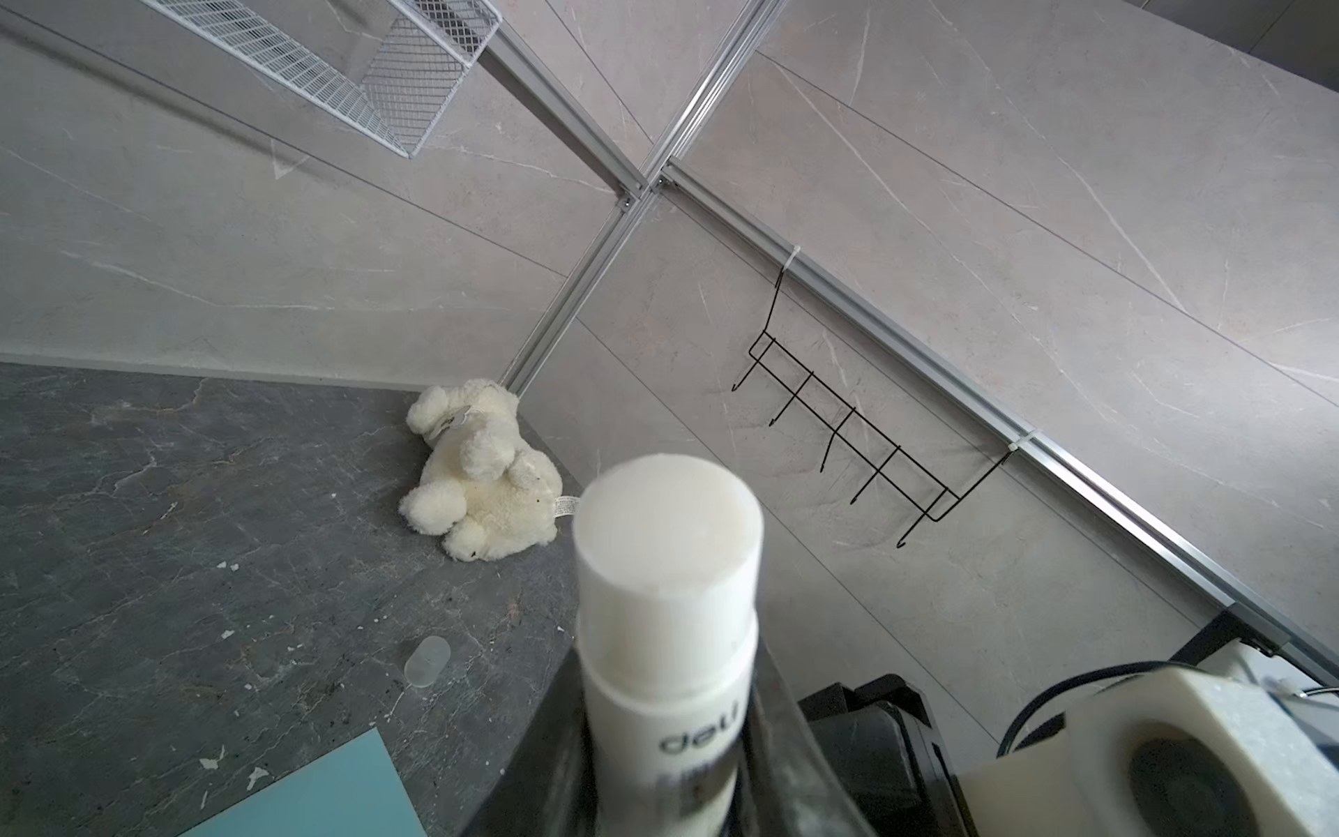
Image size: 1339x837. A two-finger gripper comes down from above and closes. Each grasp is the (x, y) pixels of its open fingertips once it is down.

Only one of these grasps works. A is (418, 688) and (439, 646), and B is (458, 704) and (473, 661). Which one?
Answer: A

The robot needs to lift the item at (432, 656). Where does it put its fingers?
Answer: [[391, 656], [460, 670]]

